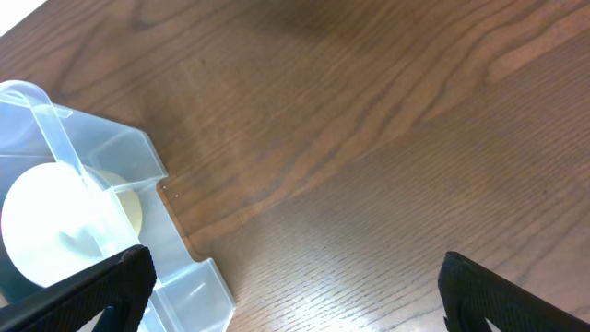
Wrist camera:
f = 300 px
The lateral shift required before the jaws line up with the container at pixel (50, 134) is 171 mm left.
Counting only the direction the gripper points, the container is ahead of the jaw tips by 126 mm.
In gripper coordinates, the vertical delta from the gripper's pointing axis to the container is 4 mm up.
